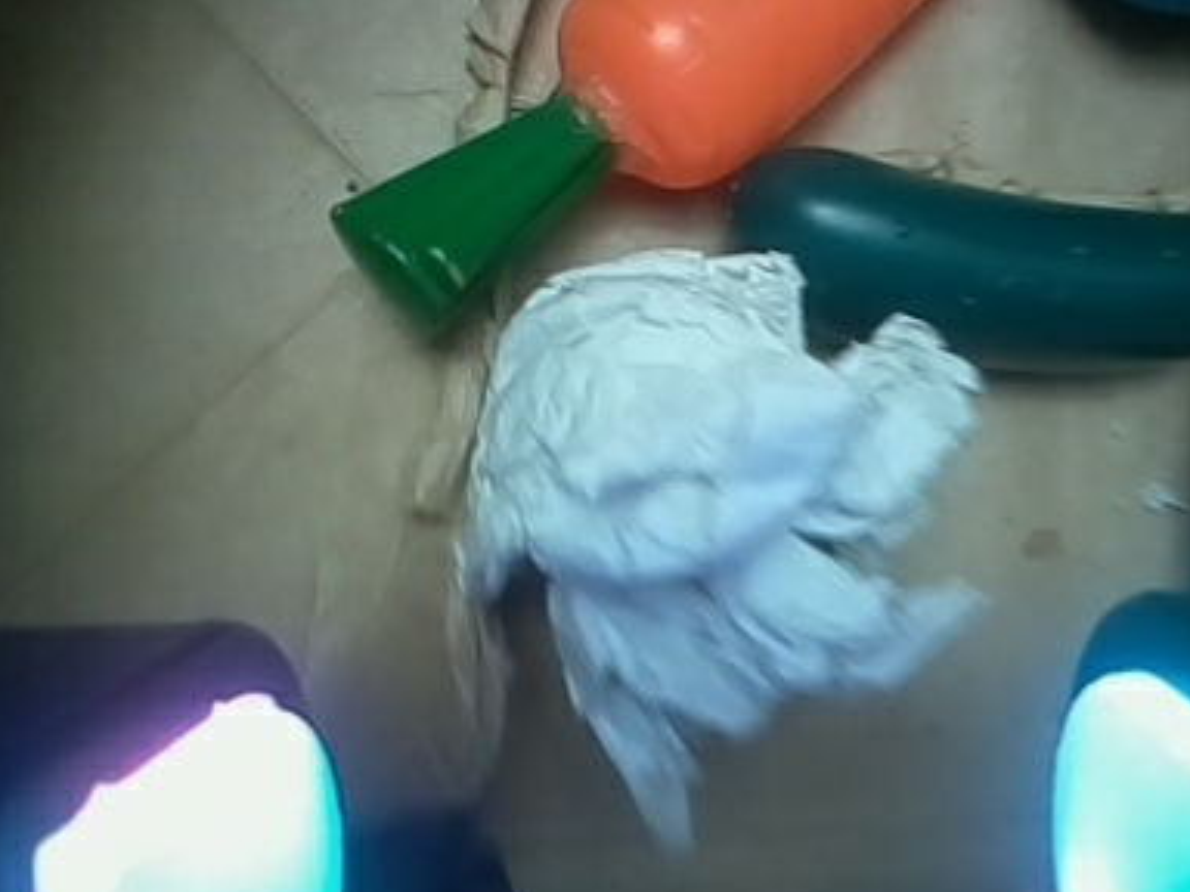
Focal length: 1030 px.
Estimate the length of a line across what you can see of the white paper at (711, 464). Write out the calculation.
Real span ≈ 4.9 cm
Opposite edges: (568, 276), (881, 688)
Span in pixels = √((881 - 568)² + (688 - 276)²) = 517 px
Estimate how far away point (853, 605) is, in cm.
8.9
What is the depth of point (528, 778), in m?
0.129
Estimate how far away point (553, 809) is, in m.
0.129
